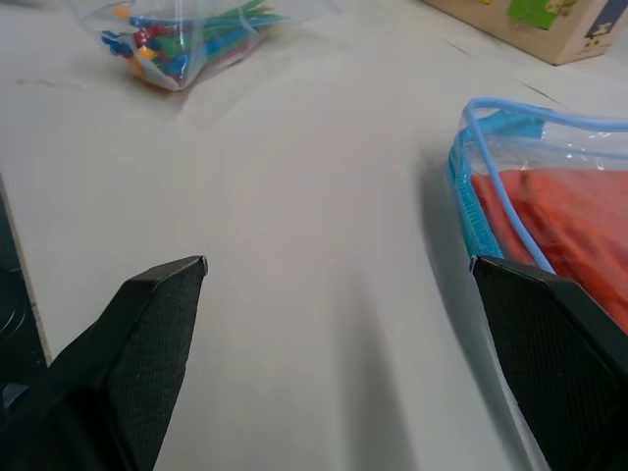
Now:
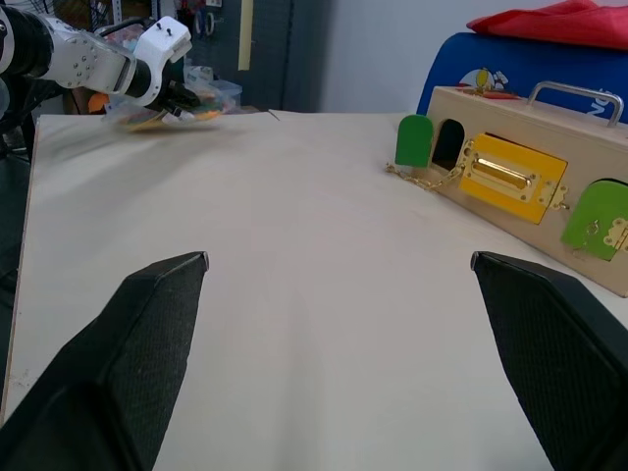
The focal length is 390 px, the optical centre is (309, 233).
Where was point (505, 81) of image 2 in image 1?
out of view
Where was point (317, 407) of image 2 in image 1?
[277, 119]
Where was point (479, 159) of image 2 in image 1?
out of view
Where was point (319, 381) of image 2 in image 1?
[278, 104]
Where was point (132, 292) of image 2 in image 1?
on the gripper
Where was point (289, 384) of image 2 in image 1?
[252, 106]
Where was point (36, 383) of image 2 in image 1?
on the gripper
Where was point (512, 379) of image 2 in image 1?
on the gripper
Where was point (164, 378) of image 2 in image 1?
on the gripper
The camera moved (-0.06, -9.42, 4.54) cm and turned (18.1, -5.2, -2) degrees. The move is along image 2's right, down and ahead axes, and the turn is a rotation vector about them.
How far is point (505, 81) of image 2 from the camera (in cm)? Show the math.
In image 1: out of view, so can't triangulate
Depth ≈ 62.2 cm
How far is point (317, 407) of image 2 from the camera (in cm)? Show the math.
In image 1: (277, 119)
Lens distortion: small
Without the rotation = (277, 119) rotated by (-18.1, 5.2, 2) degrees = (315, 245)
Parallax in y = 245 − 407 = -162 px
Pixels from centre = 245 − 233 = 12 px
Depth = (focal length × move down − pixels from centre × move ahead) ÷ parallax = (390 × (-9.42) − 12 × 4.54) ÷ (-162) = (-3673.8 − 54.48) ÷ (-162) = -3728.28 ÷ (-162) = 23.0 cm
